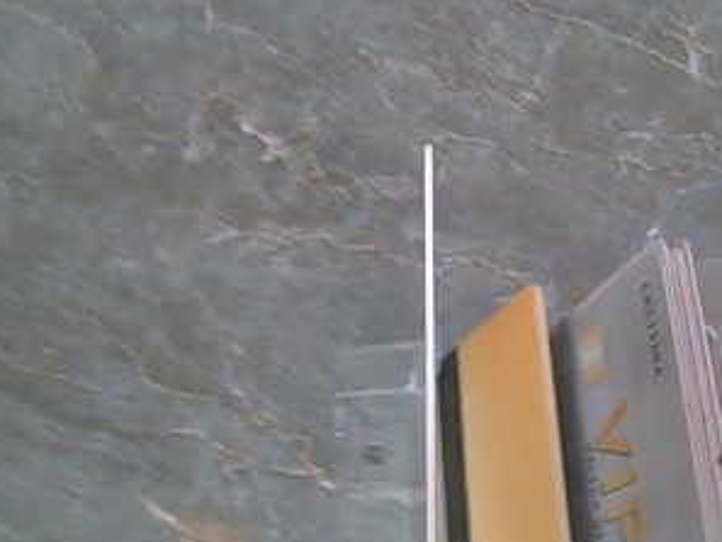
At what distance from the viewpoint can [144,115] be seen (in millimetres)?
319

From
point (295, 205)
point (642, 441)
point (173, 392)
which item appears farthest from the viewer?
point (295, 205)

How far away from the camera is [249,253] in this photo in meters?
0.29

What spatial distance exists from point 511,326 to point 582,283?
0.08m

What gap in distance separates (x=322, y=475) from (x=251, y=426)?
0.081ft

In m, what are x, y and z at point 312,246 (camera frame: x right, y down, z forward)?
(-0.014, -0.007, 0.288)

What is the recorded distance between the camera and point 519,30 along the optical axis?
12.43 inches

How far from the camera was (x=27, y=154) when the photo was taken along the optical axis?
12.49 inches

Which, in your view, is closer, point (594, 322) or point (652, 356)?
point (652, 356)

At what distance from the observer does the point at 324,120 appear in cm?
30.9

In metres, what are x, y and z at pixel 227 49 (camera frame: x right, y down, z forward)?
(-0.044, -0.074, 0.327)

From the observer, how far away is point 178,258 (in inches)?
11.51

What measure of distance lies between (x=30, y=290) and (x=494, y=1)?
0.578 ft

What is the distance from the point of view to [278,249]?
0.950ft

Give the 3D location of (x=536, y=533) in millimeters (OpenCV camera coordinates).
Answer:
(34, 50, 178)

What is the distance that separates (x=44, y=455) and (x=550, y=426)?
0.15 metres

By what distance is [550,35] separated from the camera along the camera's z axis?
1.027 ft

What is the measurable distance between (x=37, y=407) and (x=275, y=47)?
0.455 ft

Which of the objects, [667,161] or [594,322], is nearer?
[594,322]

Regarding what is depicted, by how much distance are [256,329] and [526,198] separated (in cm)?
8.9

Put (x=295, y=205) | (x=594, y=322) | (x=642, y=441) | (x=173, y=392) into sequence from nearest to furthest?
(x=642, y=441) → (x=594, y=322) → (x=173, y=392) → (x=295, y=205)

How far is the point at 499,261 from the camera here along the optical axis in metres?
0.28
